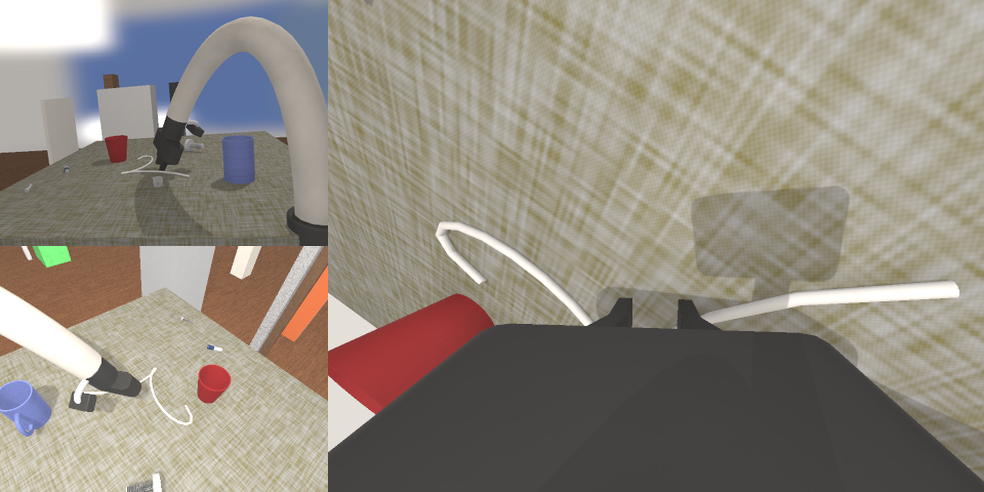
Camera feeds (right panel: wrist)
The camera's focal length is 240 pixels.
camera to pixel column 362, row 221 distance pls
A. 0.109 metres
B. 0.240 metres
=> B
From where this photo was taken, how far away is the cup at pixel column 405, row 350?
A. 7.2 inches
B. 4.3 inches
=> A
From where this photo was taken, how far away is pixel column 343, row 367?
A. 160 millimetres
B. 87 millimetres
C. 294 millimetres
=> A
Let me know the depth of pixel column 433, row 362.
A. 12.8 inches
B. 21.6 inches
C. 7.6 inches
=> C
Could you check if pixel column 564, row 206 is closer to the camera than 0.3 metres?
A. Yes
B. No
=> A
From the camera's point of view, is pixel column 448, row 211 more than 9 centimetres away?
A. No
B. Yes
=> B
